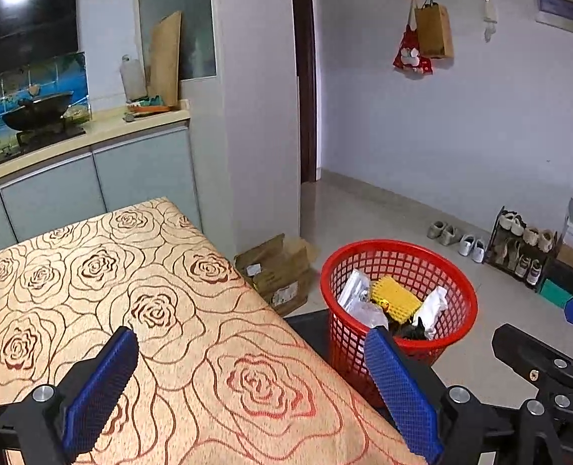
What distance separates the table at <59, 297> from the camera, in inches?
12.2
Let me know the depth of the surface at <259, 369>. Measure in inches.
9.7
Hey, which is nearer the camera, the surface at <176, 212> or the surface at <275, 167>?
surface at <176, 212>
Report the depth value at the surface at <445, 355>. Measure in inches.
39.9
depth from camera for the surface at <233, 115>
Measure in inches.
36.0
Measure the surface at <233, 115> to the surface at <312, 339>, straight line. Measure in inches.
28.2
How far apart, point to point, are the surface at <275, 167> and the table at <59, 297>, in inches?
35.4
